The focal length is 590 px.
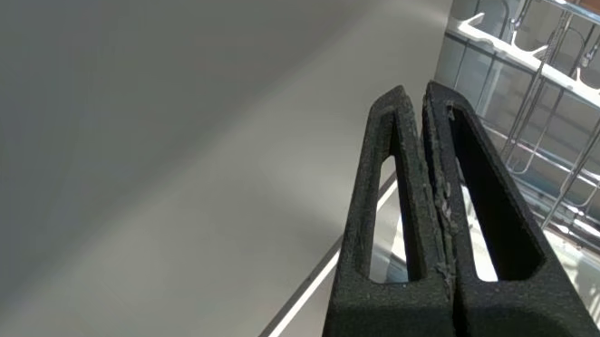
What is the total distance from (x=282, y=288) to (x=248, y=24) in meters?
0.22

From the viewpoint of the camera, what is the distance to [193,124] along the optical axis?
22.3 centimetres

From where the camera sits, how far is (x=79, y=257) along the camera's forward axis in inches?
8.17

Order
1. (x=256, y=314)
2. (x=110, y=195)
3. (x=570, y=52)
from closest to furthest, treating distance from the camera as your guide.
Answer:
(x=110, y=195)
(x=256, y=314)
(x=570, y=52)

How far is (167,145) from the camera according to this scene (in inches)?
8.51

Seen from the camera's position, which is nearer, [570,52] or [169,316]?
[169,316]

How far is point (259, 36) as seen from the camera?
22.7cm

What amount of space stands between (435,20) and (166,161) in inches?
9.38

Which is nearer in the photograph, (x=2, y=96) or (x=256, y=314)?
(x=2, y=96)

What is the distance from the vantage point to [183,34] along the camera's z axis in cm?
19.3

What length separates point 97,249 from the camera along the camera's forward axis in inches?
8.41

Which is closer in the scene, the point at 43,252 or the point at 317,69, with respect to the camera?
the point at 43,252

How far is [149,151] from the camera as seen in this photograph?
21.0 centimetres

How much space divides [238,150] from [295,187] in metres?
0.08

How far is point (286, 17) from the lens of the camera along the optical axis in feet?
0.77

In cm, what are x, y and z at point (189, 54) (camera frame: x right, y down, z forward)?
(-3.7, -3.8, 20.0)

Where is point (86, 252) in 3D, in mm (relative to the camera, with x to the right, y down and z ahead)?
(-72, 28, 209)

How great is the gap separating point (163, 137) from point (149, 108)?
0.055 feet

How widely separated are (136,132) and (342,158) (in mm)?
189

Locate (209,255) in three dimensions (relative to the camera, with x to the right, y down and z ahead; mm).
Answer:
(-42, 41, 286)

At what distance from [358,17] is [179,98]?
119 mm

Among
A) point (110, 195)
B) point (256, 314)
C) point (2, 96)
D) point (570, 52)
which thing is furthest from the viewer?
point (570, 52)

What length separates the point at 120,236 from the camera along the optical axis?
221 mm
